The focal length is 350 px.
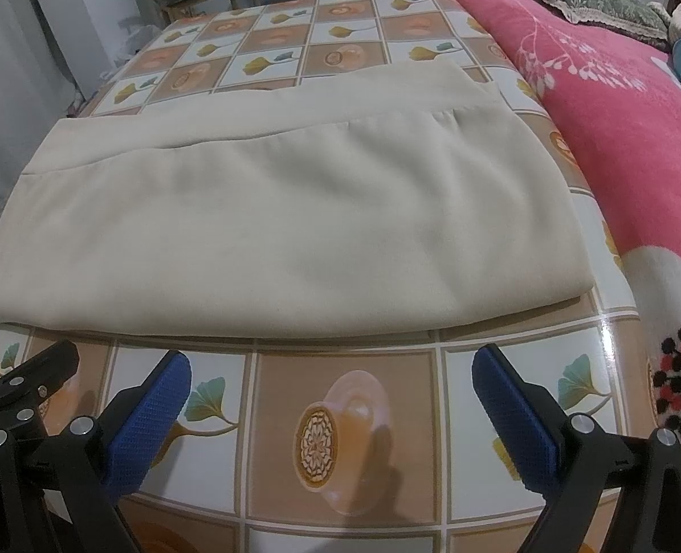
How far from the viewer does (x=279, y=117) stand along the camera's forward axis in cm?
24.2

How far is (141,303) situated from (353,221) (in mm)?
130

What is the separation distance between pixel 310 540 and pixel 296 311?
0.388 ft

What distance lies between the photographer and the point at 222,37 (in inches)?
17.14

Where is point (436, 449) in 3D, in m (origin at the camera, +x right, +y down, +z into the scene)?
(0.047, 0.085, 0.153)

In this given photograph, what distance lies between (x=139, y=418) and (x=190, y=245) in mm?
137

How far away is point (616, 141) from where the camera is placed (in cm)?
20.8

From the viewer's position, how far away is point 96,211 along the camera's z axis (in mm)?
215

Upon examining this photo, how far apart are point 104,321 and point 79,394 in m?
0.058

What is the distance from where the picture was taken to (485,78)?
29.2 cm

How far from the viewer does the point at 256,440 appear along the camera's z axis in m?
0.163

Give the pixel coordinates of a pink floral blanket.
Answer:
[645,152]

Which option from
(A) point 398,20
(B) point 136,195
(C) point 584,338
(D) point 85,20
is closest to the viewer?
(C) point 584,338

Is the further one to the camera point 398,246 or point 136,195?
point 136,195

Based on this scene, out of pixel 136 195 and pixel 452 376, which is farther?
pixel 136 195

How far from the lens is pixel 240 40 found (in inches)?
16.47

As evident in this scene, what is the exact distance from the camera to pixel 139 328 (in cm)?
17.8

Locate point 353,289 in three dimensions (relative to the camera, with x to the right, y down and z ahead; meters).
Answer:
(0.007, 0.007, 0.177)
